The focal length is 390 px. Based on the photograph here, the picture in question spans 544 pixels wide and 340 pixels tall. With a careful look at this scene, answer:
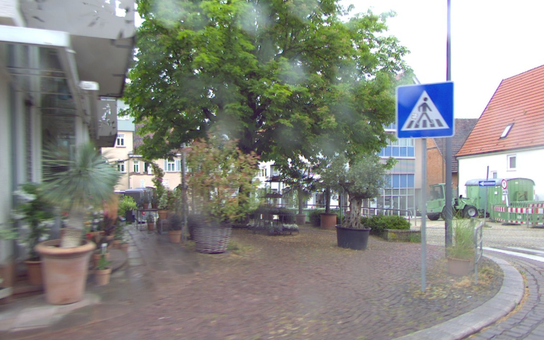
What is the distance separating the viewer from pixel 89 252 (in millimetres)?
5207

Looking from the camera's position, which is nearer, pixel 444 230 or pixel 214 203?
pixel 214 203

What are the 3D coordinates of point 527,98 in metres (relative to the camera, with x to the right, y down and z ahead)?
(20.69, -5.56, 34.04)

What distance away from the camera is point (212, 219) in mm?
7743

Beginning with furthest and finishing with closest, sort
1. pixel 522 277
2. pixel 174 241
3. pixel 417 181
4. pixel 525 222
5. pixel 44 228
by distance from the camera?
pixel 417 181 > pixel 525 222 > pixel 174 241 > pixel 522 277 > pixel 44 228

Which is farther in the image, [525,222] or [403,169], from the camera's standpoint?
[403,169]

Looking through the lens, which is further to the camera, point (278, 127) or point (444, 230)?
point (278, 127)

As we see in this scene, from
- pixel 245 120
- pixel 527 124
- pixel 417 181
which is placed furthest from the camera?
pixel 417 181

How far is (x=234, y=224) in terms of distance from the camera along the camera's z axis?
595 inches

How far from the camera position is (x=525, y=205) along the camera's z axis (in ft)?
72.0

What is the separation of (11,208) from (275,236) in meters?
7.55

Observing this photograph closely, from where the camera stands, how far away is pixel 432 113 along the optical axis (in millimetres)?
5731

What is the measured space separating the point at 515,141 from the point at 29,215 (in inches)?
1372

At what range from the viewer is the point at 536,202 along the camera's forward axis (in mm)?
24986

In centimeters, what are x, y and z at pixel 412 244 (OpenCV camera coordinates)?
(392, 202, 1123)

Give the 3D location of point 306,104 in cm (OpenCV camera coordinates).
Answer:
(104, -194, 1223)

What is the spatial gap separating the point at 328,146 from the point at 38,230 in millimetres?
10647

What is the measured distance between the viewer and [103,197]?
14.9 ft

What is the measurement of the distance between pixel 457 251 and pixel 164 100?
9.94 metres

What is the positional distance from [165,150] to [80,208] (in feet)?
28.7

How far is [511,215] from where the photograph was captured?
75.4ft

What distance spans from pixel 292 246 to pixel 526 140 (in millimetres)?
28238

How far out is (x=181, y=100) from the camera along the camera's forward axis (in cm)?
1157
